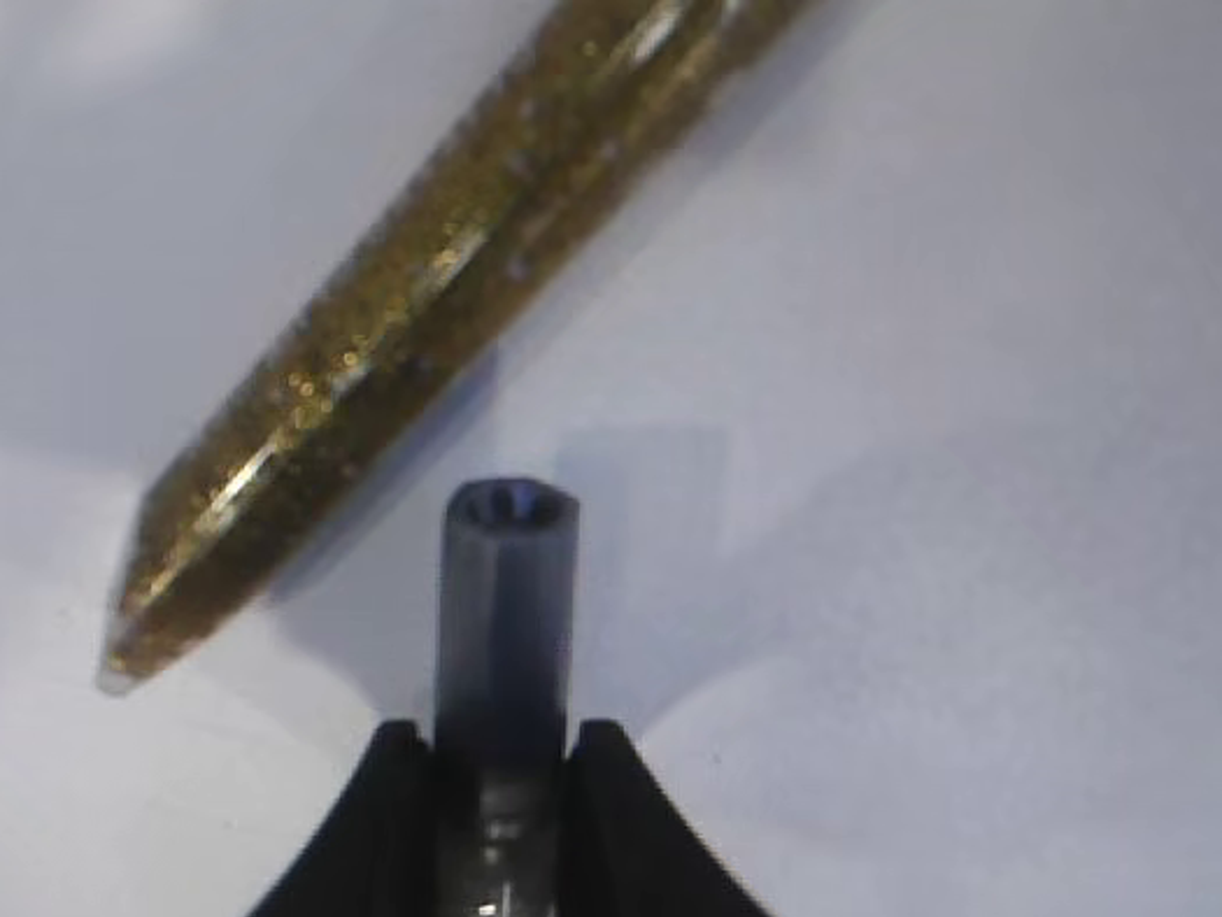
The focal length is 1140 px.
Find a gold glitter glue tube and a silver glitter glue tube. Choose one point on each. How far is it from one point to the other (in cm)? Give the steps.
Gold glitter glue tube: at (431, 294), depth ≈ 9.0 cm
Silver glitter glue tube: at (503, 699), depth ≈ 10.3 cm
Offset across the image ≈ 3.4 cm
Depth offset = 10.3 − 9.0 = 1.3 cm
Distance = √(offset across the image² + depth offset²) = √(3.4² + 1.3²) = 3.6 cm
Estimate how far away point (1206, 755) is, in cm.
13.1
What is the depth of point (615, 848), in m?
0.090
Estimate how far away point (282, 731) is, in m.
0.127
